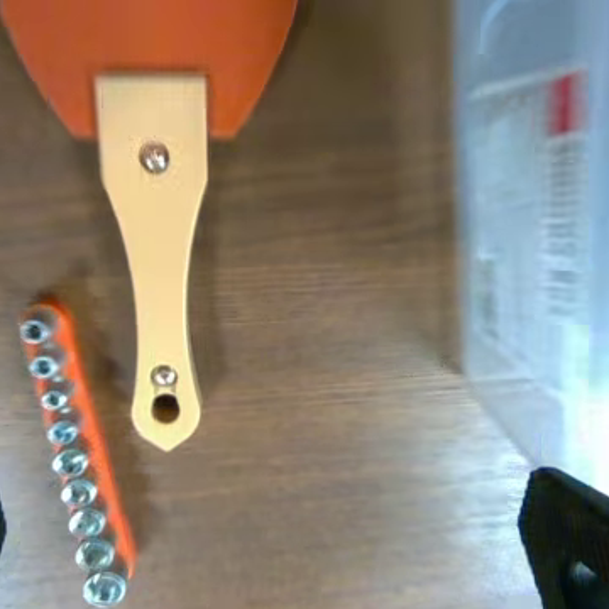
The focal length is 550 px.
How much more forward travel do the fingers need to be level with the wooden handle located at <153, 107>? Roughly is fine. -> It's 11 centimeters.
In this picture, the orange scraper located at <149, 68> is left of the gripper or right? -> Looks like left.
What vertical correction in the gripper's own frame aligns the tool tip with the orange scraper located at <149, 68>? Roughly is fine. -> It's 6 centimeters up in the gripper's frame.
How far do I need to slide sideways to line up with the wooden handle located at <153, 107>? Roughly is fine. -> Approximately 3 centimeters to the left.
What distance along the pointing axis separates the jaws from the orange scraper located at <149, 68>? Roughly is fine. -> Looks like 12 centimeters.
